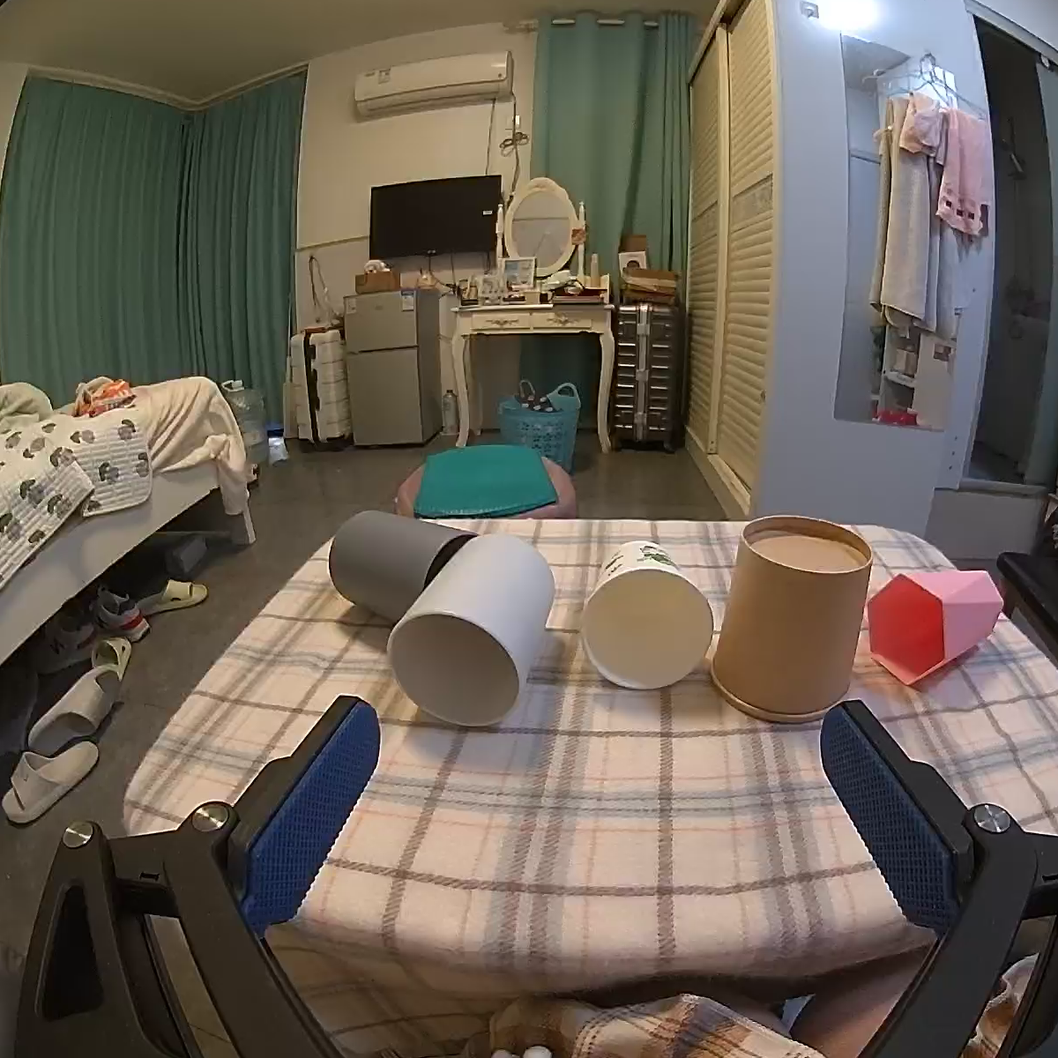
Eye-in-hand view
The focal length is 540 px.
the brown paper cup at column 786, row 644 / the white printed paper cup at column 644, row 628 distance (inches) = 3
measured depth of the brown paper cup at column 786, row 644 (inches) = 10
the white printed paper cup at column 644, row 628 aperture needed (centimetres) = 7
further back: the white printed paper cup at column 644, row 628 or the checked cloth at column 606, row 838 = white printed paper cup
